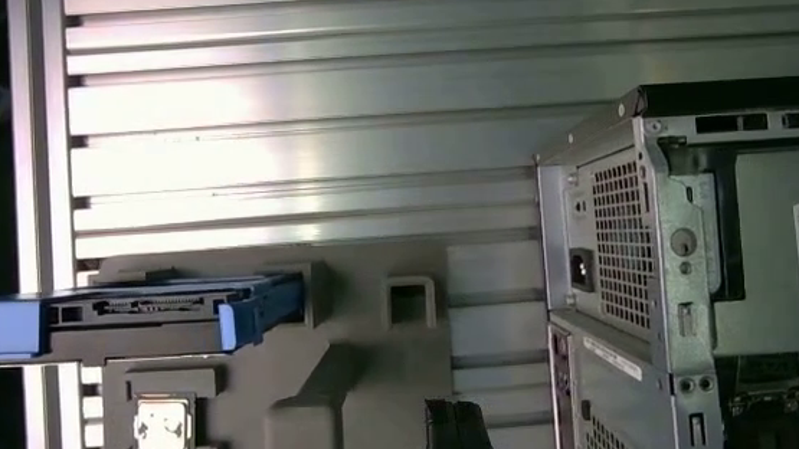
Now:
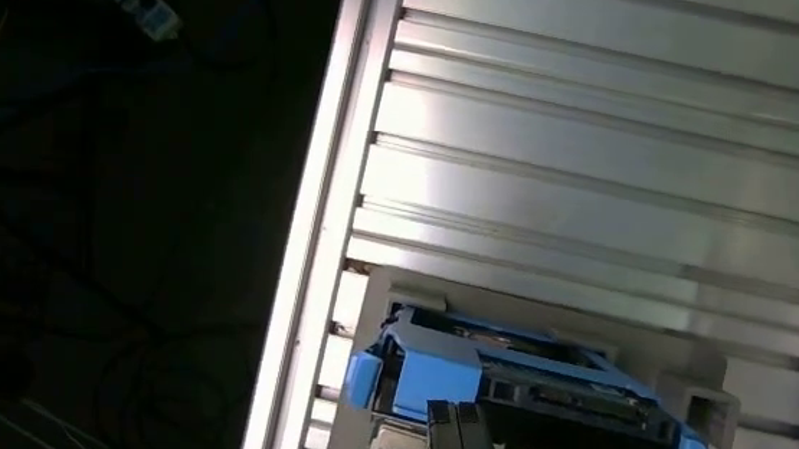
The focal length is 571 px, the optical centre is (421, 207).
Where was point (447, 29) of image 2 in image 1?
[116, 25]
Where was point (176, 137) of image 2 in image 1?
hidden
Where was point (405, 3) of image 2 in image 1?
[68, 11]
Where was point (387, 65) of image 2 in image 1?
[67, 72]
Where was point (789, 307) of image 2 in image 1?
[492, 186]
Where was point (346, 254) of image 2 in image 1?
[76, 255]
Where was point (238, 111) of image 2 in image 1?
hidden
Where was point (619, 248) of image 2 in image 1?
[326, 177]
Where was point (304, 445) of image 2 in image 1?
[88, 445]
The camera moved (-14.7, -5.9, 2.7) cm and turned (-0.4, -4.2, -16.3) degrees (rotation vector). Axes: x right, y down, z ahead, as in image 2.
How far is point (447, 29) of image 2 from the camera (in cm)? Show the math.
Match in image 1: (116, 25)
Lens distortion: small
Without the rotation = (116, 25) rotated by (0.4, 4.2, 16.3) degrees = (228, -44)
Parallax in x = 228 - 447 = -219 px
Pixels from centre = 228 - 421 = -193 px
Depth = (focal length * move right - pixels from centre * move ahead) / parallax = (571 * (-14.7) - (-193) * 2.7) / (-219) = (-8393.7 - (-521.1)) / (-219) = -7872.6 / (-219) = 35.9 cm
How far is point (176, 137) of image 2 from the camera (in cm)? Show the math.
Match in image 1: hidden, so can't triangulate
Estimated depth ≈ 119.1 cm
